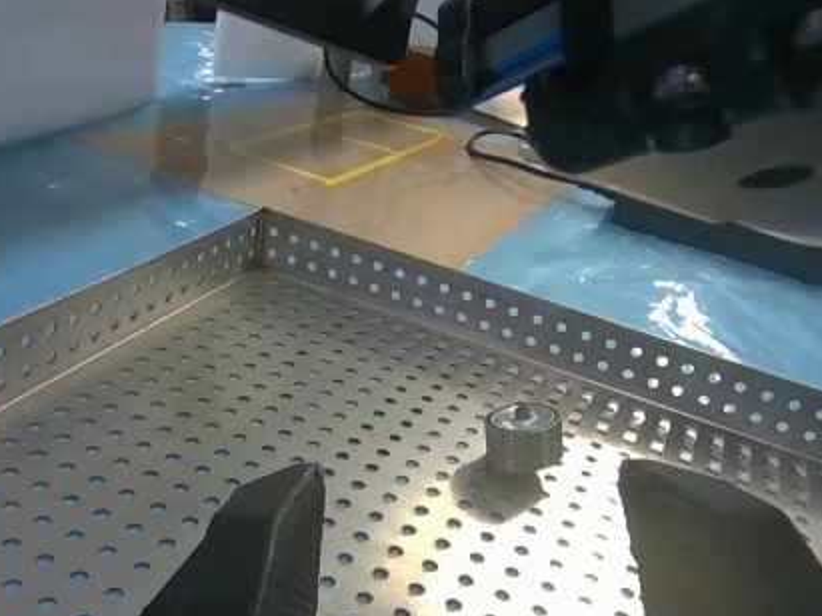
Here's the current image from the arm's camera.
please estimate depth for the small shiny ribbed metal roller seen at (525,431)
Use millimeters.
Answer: 354 mm.
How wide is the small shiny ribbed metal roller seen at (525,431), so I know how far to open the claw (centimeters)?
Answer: 3.4 cm.
